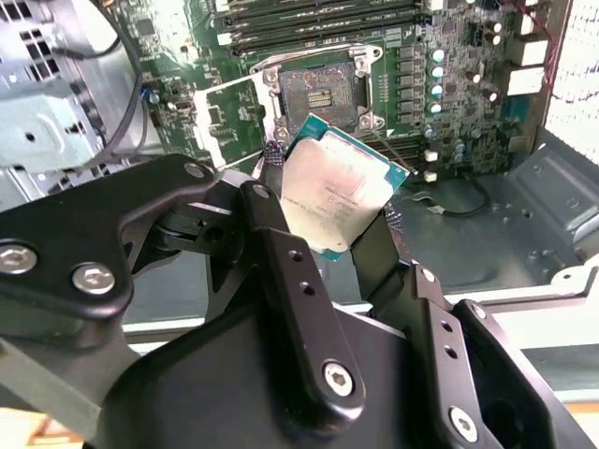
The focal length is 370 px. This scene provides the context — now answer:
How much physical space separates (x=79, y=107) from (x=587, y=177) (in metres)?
0.325

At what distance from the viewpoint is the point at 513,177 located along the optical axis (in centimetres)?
28.2

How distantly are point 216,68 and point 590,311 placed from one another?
1.002 ft

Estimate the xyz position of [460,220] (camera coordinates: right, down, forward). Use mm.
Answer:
(129, -2, 295)

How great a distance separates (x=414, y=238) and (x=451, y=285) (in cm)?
5.5

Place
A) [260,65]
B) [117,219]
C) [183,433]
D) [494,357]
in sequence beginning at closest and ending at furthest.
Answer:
[183,433] → [117,219] → [494,357] → [260,65]

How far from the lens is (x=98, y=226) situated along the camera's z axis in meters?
0.071

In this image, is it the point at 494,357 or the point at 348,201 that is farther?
the point at 348,201

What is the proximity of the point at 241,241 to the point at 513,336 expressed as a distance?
0.693ft

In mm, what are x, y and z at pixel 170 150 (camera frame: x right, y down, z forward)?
(-114, -65, 332)

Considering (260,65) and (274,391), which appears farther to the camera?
(260,65)

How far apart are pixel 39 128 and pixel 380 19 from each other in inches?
9.59

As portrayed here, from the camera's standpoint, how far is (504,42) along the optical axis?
0.273 metres

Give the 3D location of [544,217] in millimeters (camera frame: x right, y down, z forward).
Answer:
(162, -3, 243)

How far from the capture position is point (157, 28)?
27.5 centimetres

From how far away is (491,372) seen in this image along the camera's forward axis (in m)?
0.096

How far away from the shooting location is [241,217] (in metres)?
0.104

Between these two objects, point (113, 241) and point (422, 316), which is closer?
point (113, 241)

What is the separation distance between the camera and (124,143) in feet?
1.126

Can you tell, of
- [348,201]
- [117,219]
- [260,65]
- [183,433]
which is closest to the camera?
[183,433]

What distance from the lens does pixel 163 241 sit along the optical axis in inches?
3.91

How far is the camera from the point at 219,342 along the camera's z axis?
0.065 meters

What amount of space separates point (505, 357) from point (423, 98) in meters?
0.249
